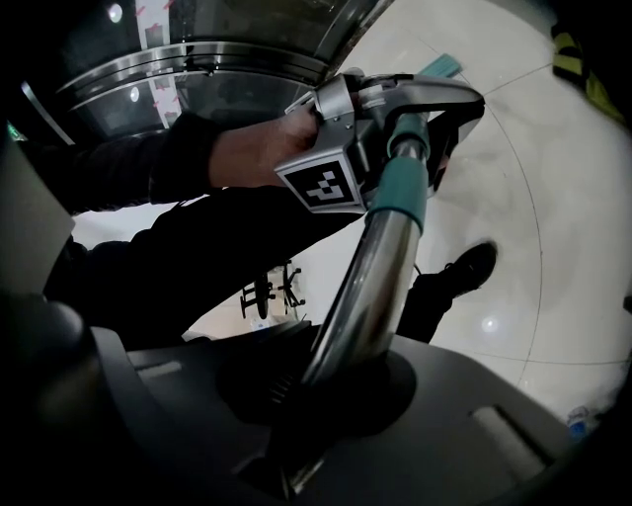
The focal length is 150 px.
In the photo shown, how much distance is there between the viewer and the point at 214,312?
1956 millimetres

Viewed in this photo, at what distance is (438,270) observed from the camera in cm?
43.9

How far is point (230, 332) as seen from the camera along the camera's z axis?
6.344 ft
